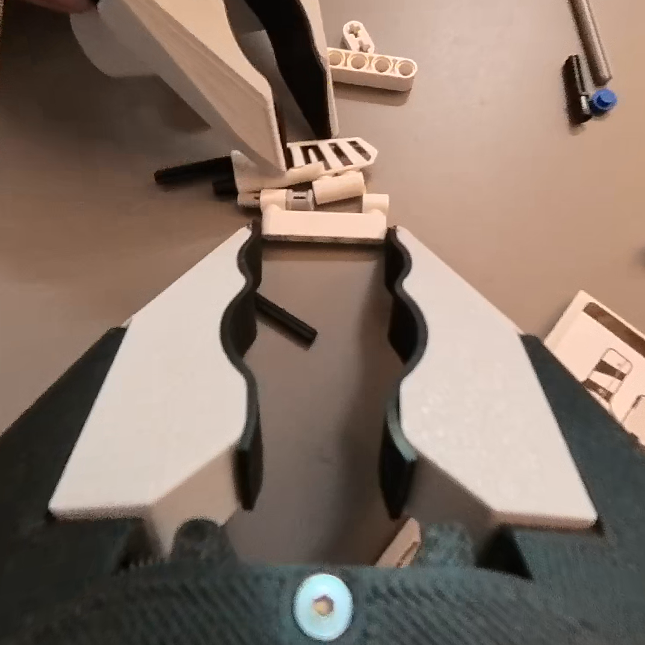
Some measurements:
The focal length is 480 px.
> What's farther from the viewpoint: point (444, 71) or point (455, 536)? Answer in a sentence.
My answer is point (444, 71).
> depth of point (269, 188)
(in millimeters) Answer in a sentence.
I'd estimate 153 millimetres.
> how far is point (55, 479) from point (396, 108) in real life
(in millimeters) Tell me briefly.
approx 146 millimetres
